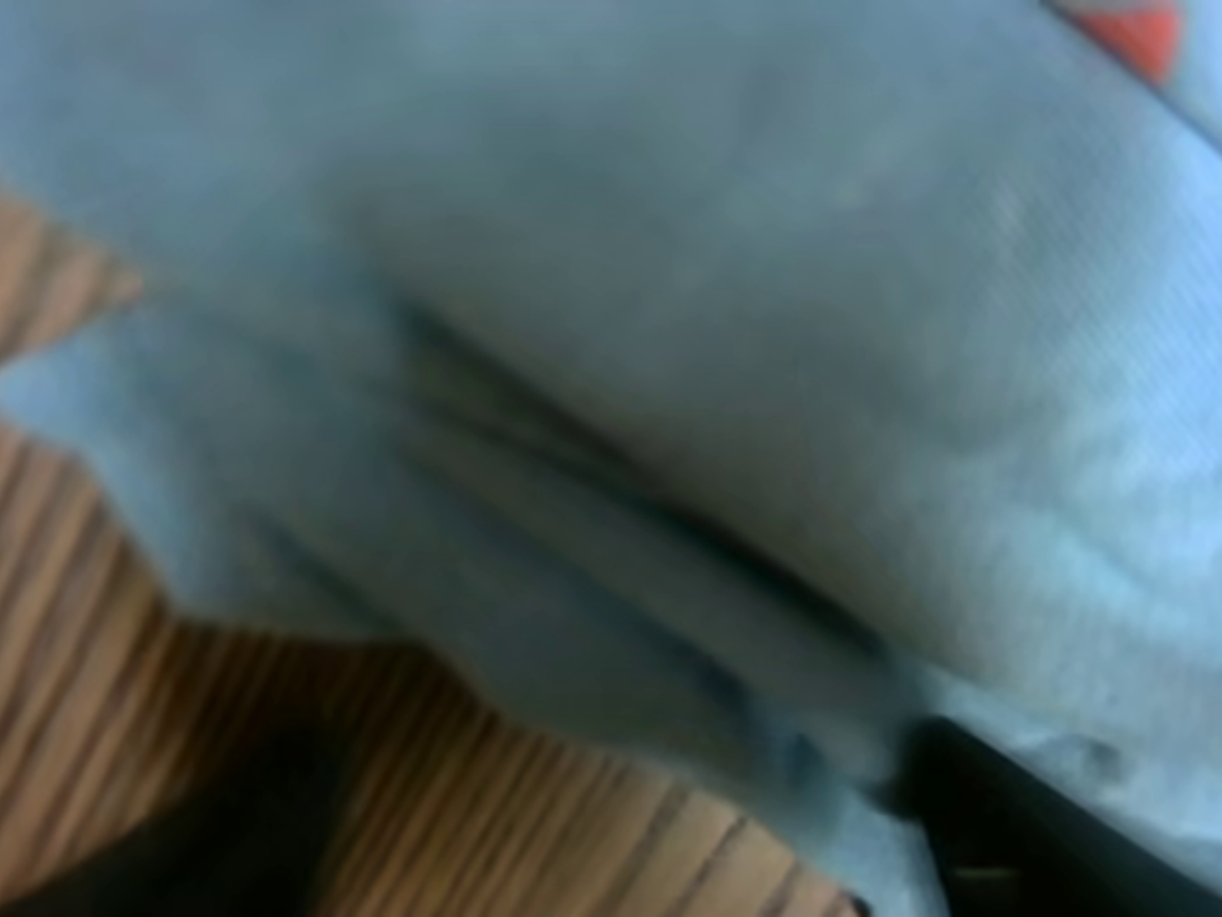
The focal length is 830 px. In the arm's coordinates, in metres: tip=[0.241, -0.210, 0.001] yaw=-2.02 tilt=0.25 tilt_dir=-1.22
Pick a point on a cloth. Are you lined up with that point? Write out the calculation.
Cloth: at (780, 365)
Spot straight below the gripper: (618, 745)
Offset right in the image ≈ 0.017 m
Offset up in the image ≈ 0.045 m
Image right, in the arm's axes = (cos(yaw), sin(yaw)) = (cos(-2.02), sin(-2.02)) = (-0.434, -0.901)
Image up, in the arm's axes = (-sin(yaw), cos(yaw)) = (0.901, -0.434)
Move = offset right * image right + offset up * image up = 0.017 * (-0.434, -0.901) + 0.045 * (0.901, -0.434) = (0.033, -0.035) m
Target = tip + move = (0.241, -0.210) + (0.033, -0.035) = (0.274, -0.245) m
Distance to move = sqrt(0.033^2 + (-0.035)^2) = 0.048 m
Lined up (within 0.02 m)? 0.048 >= 0.02, so no
